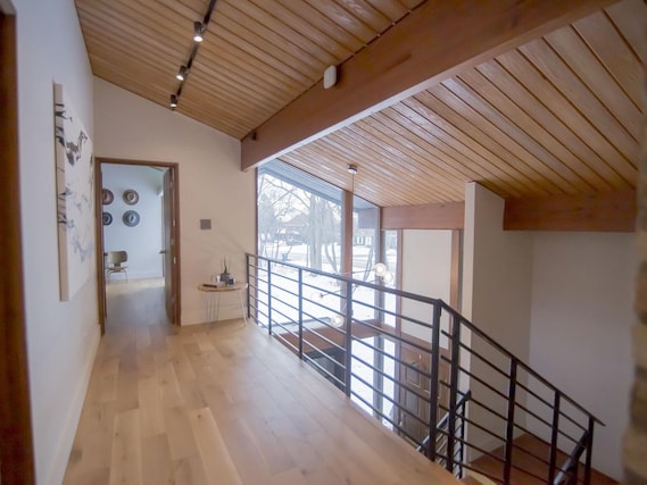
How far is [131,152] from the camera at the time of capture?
13.2ft

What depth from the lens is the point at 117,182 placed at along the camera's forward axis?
750 cm

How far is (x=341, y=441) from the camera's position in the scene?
2135 millimetres

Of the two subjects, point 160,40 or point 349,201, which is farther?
point 349,201

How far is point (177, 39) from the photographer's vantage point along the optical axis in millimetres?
2691

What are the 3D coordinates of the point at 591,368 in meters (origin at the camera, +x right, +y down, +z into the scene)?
(3.10, 1.46, 4.36)

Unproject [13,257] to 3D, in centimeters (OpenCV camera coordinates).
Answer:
(-108, 5, 123)

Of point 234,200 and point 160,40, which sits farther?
point 234,200

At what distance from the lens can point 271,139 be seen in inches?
144

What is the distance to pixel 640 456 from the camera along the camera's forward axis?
60cm

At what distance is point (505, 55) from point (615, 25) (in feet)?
1.58

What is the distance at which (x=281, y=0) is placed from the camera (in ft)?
6.58

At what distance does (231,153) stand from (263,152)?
2.89ft

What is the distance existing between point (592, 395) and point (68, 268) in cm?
537

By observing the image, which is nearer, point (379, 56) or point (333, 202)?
point (379, 56)

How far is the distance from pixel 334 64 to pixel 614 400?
464 cm

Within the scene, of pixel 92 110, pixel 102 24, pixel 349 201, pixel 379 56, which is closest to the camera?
pixel 379 56

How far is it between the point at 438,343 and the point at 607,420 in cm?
376

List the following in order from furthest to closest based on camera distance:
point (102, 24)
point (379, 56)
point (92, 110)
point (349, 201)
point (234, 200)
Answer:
point (349, 201) → point (234, 200) → point (92, 110) → point (102, 24) → point (379, 56)

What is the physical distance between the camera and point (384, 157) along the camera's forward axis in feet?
13.5

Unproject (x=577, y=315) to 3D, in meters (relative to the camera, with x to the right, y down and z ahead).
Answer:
(3.00, 0.86, 4.45)

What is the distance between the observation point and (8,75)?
119cm

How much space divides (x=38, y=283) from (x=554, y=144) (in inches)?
136
